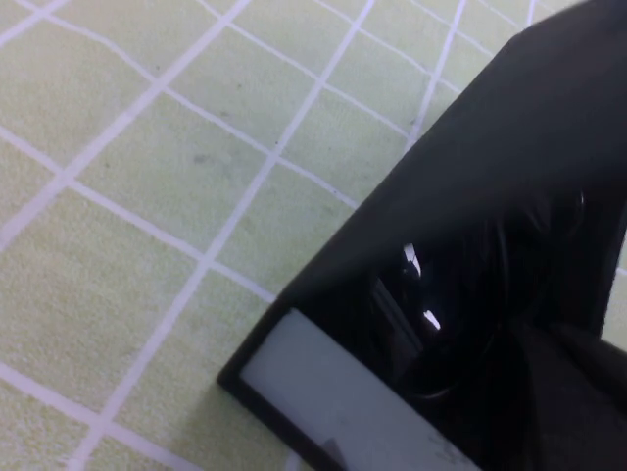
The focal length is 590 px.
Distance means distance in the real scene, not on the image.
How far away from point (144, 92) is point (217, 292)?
69 mm

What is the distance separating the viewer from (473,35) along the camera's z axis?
0.290m

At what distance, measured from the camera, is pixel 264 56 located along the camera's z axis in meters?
0.213

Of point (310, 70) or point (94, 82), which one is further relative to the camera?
point (310, 70)

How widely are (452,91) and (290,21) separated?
0.075 meters

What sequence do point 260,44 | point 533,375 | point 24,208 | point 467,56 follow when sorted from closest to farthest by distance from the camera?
point 533,375 < point 24,208 < point 260,44 < point 467,56

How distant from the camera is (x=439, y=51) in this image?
0.269 metres

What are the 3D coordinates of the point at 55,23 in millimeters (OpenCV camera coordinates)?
(-75, -65, 177)

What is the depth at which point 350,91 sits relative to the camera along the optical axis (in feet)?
0.732

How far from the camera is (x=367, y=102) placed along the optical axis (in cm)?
22.4

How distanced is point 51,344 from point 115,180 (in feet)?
0.159

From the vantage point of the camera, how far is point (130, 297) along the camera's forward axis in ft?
0.458

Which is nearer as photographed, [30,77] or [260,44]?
[30,77]

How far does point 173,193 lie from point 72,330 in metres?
0.048

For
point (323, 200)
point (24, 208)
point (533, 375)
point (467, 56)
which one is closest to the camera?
point (533, 375)

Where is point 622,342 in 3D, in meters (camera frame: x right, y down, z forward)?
(0.116, 0.037, 0.221)

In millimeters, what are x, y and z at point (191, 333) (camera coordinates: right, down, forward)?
(-28, 21, 141)

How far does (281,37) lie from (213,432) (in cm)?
15.1

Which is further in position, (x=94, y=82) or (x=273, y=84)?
(x=273, y=84)

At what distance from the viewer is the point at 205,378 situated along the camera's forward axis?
13.6 centimetres

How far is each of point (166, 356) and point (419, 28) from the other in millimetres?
205

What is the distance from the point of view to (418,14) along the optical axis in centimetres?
28.3

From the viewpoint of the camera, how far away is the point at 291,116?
0.201 m
